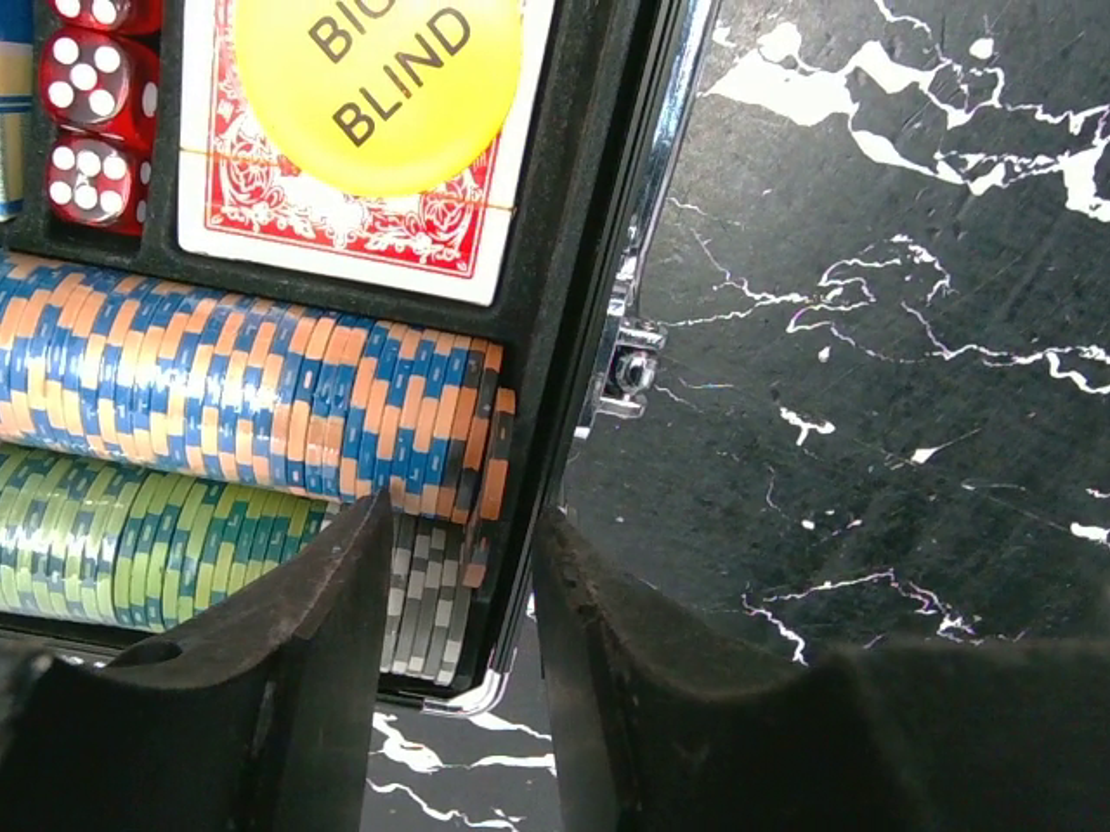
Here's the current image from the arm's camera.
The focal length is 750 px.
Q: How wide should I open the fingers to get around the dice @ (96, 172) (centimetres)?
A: about 1.9 centimeters
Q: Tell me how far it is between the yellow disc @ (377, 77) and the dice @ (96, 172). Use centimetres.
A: about 6.0 centimeters
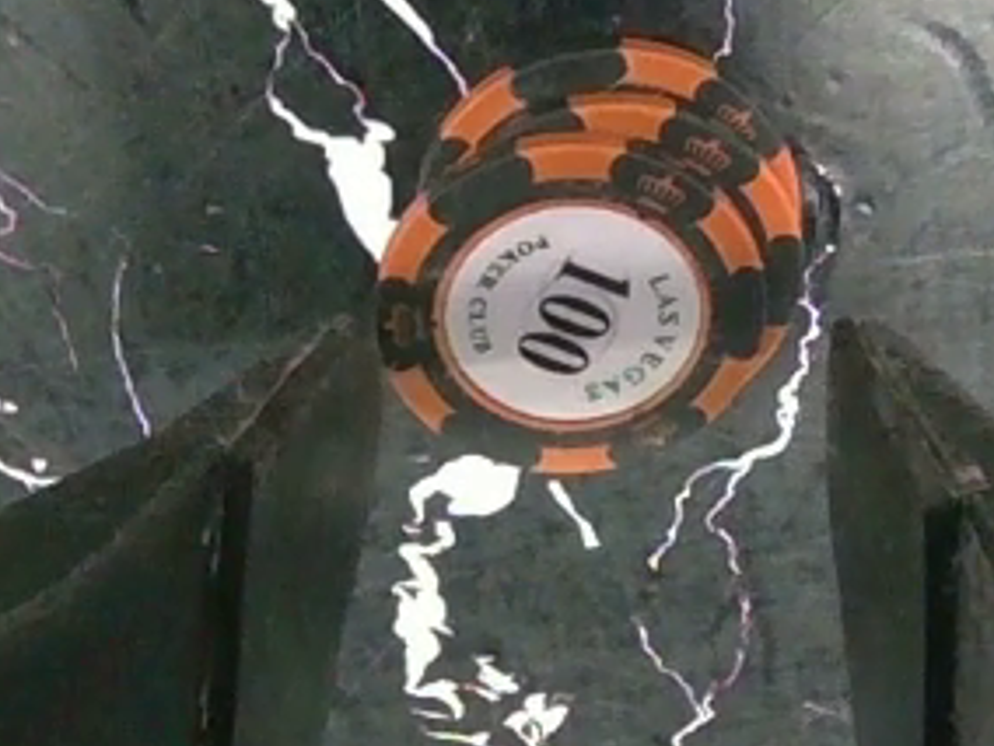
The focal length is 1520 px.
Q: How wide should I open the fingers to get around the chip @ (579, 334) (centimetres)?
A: about 3.7 centimeters
